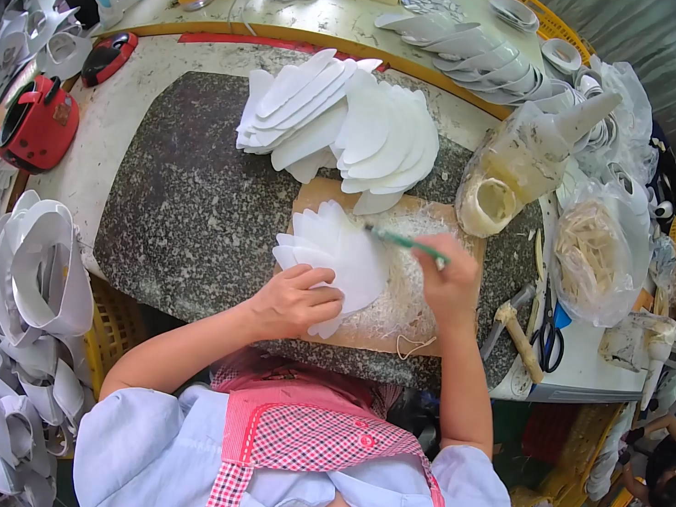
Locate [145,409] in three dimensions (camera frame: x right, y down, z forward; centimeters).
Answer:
(-17.4, 13.6, 18.0)

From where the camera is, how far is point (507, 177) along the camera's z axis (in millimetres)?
336

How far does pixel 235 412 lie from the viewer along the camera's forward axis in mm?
212

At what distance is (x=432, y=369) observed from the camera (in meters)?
0.367

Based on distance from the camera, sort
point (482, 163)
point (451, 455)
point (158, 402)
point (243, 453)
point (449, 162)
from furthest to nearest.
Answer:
point (449, 162)
point (482, 163)
point (451, 455)
point (158, 402)
point (243, 453)

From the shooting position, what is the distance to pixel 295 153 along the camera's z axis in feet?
1.083

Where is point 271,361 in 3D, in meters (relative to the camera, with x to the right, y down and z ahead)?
(-0.107, 0.171, 0.416)

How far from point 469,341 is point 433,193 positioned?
0.708 ft

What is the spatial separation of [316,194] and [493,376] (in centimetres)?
39.4

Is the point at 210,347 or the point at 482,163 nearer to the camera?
the point at 210,347

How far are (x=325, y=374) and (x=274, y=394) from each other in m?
0.151

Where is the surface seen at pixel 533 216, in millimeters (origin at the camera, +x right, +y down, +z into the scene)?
(344, -71, 408)

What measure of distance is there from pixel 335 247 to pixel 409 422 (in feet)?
2.091

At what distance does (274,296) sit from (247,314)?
0.041 meters

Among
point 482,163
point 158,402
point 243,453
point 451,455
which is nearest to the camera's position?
point 243,453

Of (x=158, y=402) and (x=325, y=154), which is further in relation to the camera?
(x=325, y=154)

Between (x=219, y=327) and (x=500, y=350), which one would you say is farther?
(x=500, y=350)

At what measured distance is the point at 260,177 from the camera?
0.364 m

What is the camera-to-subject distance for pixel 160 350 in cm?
25.8

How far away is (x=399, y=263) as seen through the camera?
0.367 metres

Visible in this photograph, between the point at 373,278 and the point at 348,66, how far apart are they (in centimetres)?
29.2

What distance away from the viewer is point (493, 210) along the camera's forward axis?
0.362 metres

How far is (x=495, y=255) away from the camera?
39.3cm
